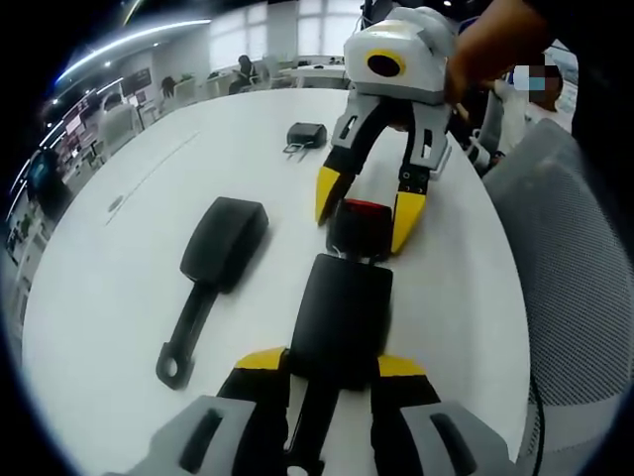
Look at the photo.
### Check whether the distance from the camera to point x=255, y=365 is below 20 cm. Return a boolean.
True

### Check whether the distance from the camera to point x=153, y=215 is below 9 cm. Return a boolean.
False

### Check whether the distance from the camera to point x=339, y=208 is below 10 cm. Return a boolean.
False

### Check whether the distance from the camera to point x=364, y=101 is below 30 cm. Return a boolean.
True

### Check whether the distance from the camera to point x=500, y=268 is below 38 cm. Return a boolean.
True

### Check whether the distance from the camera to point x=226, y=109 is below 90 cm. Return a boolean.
True

